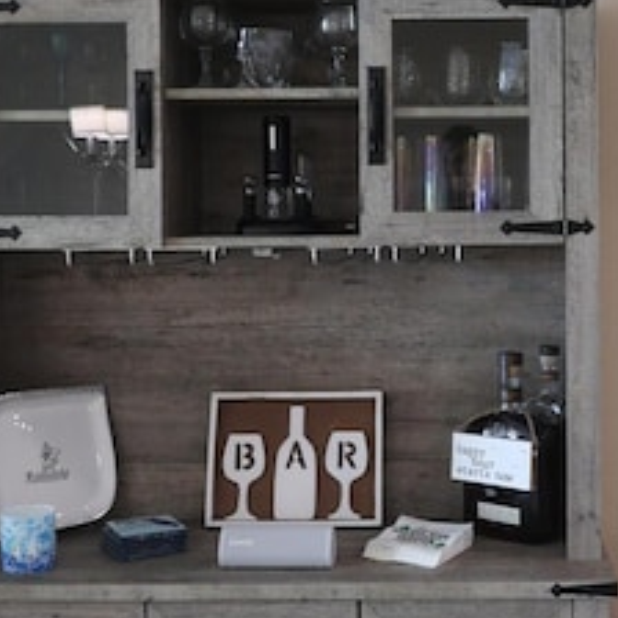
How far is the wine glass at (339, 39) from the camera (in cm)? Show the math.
Endpoints: (336, 2), (336, 86)
Physical span ~ 14.2 cm
Span in pixels = 86 - 2 = 84 px
Focal length ~ 1170 px
Distance = focal length * physical span / span in pixels = 1170 * 14.2 / 84 = 197.8 cm
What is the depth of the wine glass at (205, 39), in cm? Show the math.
Endpoints: (201, 1), (221, 86)
Physical span ~ 14.7 cm
Span in pixels = sqrt((221 - 201)**2 + (86 - 1)**2) = 87 px
Distance = focal length * physical span / span in pixels = 1170 * 14.7 / 87 = 197.7 cm
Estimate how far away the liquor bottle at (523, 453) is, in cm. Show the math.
Endpoints: (509, 349), (509, 542)
Physical span ~ 32.4 cm
Span in pixels = 542 - 349 = 193 px
Distance = focal length * physical span / span in pixels = 1170 * 32.4 / 193 = 196.4 cm
